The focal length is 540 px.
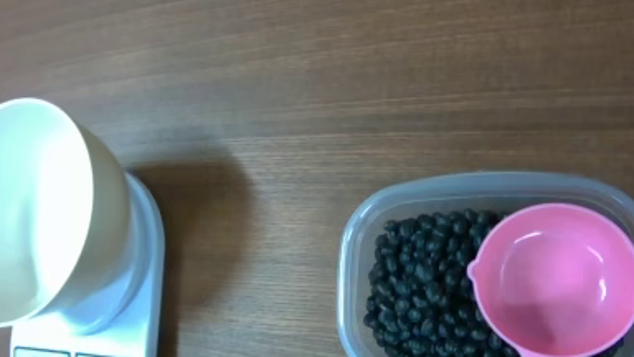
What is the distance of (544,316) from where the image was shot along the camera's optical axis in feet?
0.899

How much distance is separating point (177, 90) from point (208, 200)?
109mm

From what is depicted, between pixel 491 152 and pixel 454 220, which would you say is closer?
pixel 454 220

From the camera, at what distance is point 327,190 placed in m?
0.401

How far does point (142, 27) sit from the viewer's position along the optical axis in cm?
50.6

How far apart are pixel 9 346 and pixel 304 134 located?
1.136 ft

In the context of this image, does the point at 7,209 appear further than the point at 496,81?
Yes

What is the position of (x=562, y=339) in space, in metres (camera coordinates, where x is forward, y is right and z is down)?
(0.260, 0.120, 0.079)

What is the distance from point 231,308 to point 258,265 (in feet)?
0.130

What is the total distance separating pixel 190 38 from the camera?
18.97 inches

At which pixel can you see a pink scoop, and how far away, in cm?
(557, 281), 27.7 cm

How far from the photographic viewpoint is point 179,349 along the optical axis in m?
0.416

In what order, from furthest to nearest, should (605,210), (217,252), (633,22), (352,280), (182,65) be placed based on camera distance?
(182,65) → (217,252) → (633,22) → (352,280) → (605,210)

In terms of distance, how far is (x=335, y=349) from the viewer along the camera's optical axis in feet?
1.216

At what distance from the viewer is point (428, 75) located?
0.393 metres

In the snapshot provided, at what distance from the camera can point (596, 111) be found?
34.7 cm

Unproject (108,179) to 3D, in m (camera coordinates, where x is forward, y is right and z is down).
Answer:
(0.374, -0.148, 0.001)

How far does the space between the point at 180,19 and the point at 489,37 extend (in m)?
0.269
